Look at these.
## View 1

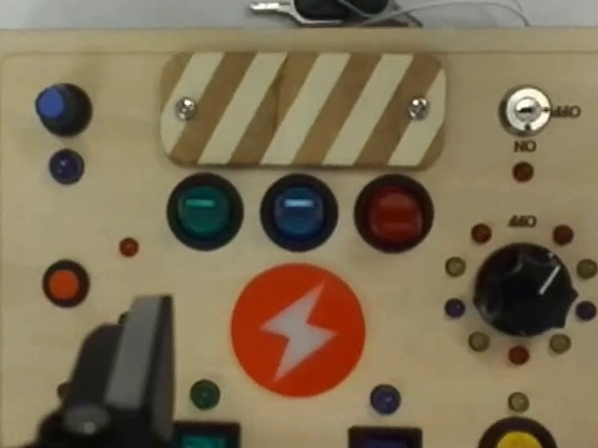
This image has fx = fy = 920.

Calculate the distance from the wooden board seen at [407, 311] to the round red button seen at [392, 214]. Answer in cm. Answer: 3.0
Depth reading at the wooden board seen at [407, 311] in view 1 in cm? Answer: 27.1
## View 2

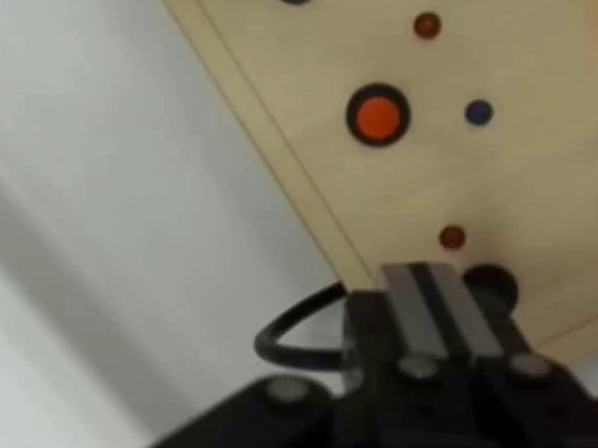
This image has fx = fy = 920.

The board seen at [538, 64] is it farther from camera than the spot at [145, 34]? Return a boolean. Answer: False
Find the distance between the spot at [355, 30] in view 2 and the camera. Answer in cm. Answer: 20.2
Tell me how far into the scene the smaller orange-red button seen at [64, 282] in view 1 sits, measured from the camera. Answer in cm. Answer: 27.0
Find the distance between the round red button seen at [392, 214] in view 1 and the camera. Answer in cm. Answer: 26.3
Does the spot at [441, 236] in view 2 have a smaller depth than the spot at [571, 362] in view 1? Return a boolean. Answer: True
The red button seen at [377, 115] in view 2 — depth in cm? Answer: 20.0
